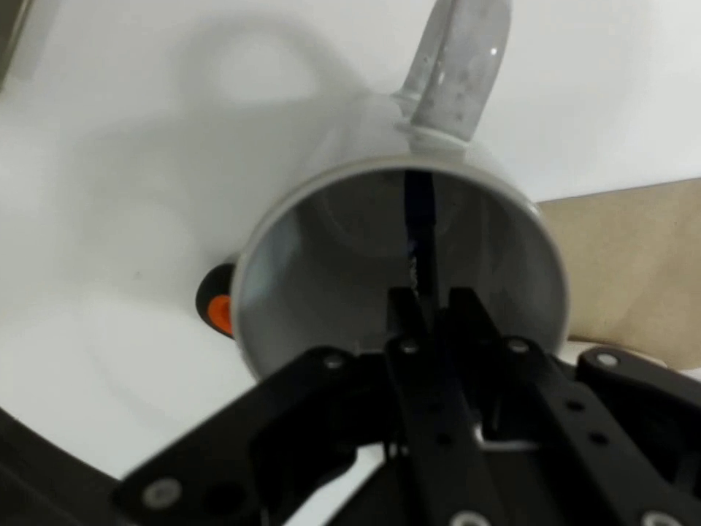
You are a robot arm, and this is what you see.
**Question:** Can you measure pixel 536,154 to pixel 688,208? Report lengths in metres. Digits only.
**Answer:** 0.08

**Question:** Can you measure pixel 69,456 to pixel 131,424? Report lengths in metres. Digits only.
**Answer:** 1.22

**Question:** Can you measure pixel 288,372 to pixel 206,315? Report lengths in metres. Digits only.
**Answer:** 0.14

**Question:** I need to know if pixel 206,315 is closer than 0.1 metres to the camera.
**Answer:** No

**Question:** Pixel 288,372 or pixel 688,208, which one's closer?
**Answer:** pixel 288,372

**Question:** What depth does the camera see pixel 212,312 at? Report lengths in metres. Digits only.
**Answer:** 0.24

